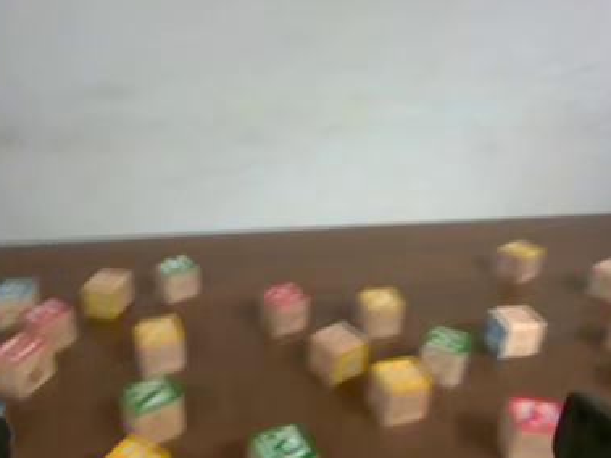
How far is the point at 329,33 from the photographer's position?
579 millimetres

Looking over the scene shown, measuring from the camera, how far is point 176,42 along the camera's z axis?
546mm

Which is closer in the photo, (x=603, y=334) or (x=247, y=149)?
(x=603, y=334)

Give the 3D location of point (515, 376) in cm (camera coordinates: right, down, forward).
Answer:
(16.3, 11.6, 41.8)

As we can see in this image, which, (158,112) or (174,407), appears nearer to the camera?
(174,407)

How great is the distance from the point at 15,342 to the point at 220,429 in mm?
165

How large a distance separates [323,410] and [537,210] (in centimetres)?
50.3

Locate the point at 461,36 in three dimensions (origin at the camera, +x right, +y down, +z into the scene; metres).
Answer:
(0.175, -0.217, 0.614)

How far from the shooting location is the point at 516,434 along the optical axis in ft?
1.088

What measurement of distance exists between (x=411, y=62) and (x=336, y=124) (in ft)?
0.358

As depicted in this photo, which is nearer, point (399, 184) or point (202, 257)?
point (202, 257)

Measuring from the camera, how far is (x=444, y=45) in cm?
61.3

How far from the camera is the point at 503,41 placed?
62.7 cm

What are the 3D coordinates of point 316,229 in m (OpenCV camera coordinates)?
(0.013, 0.001, 0.664)

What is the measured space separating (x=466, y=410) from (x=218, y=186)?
373mm

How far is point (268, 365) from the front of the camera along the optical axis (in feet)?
1.353

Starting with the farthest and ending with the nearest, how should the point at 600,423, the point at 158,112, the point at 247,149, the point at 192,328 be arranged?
the point at 247,149, the point at 158,112, the point at 192,328, the point at 600,423

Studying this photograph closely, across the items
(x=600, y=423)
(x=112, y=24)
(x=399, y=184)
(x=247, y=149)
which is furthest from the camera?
(x=399, y=184)

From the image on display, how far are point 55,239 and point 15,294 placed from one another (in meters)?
0.177

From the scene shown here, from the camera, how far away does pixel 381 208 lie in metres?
0.684

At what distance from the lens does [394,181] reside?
0.671 meters

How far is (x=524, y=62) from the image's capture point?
0.644 m

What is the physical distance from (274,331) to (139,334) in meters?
0.116
